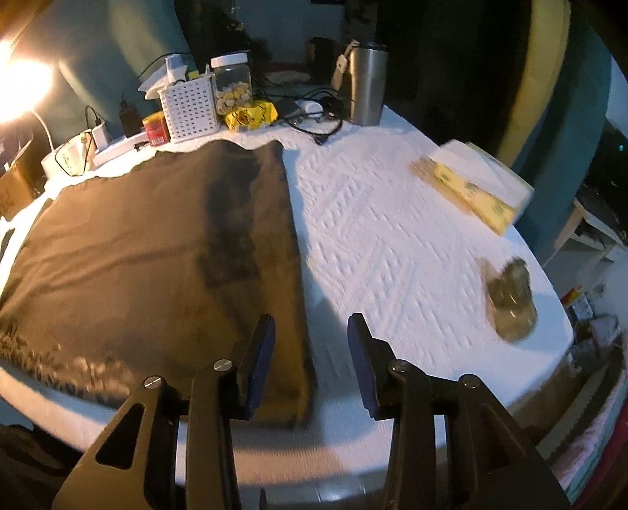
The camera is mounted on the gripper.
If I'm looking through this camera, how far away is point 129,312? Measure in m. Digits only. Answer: 0.161
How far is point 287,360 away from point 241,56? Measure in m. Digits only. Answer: 0.448
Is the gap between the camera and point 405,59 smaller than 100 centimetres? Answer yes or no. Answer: Yes.
